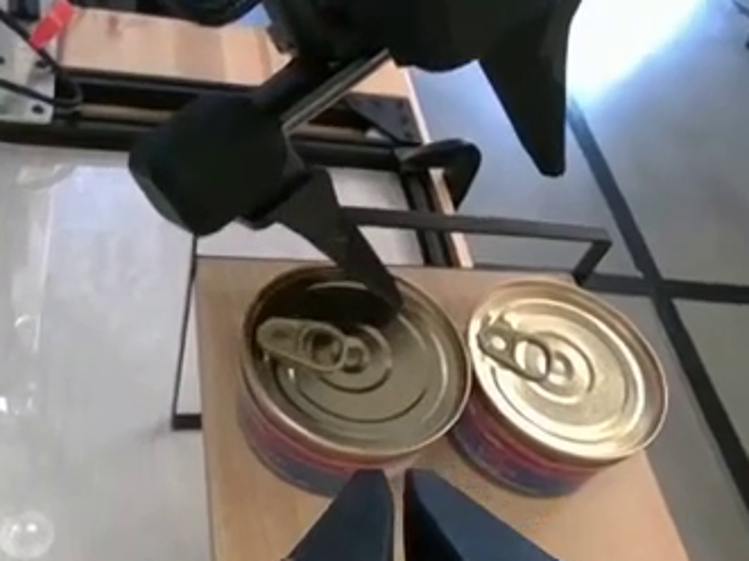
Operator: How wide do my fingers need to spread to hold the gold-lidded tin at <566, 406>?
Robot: 3.0 inches wide.
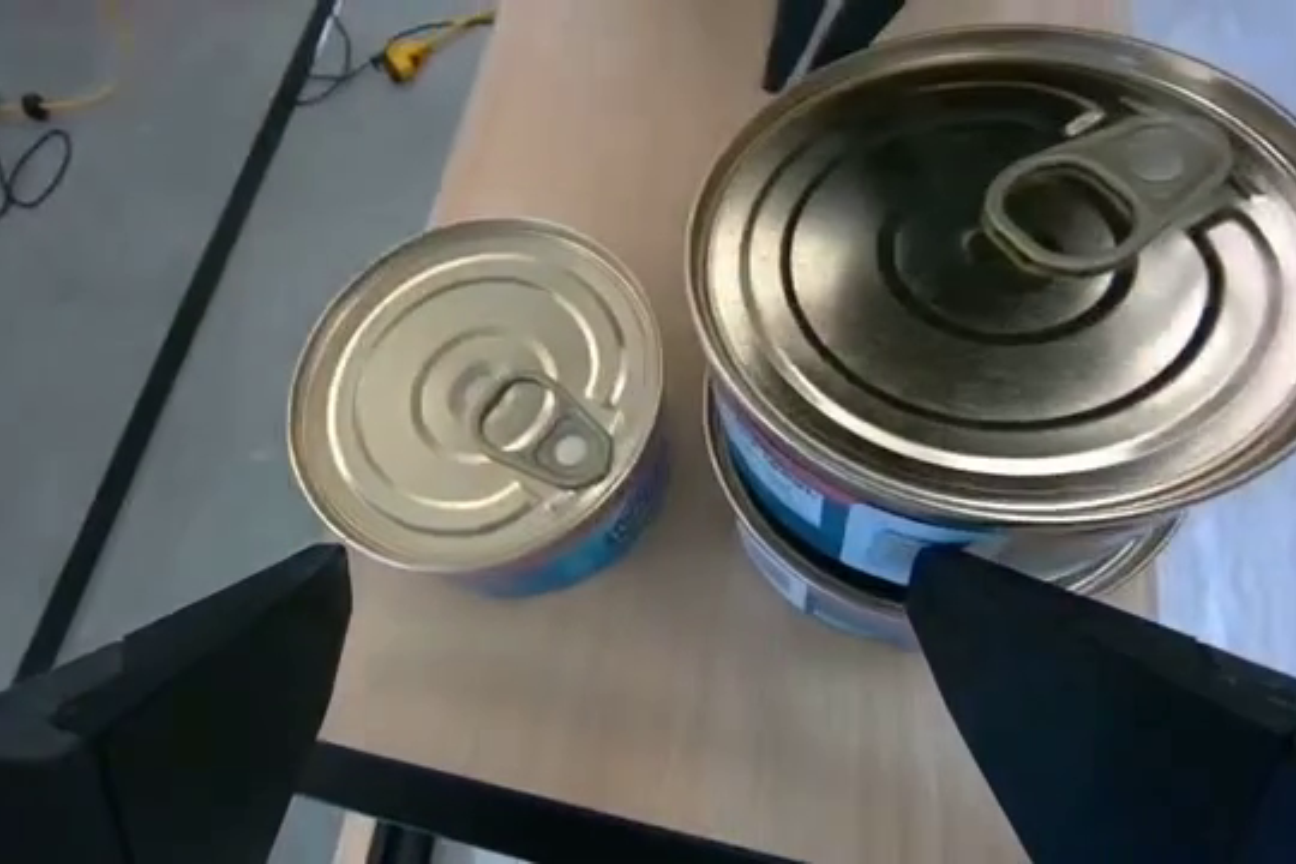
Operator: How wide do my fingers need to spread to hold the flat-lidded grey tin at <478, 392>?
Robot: 3.1 inches wide.
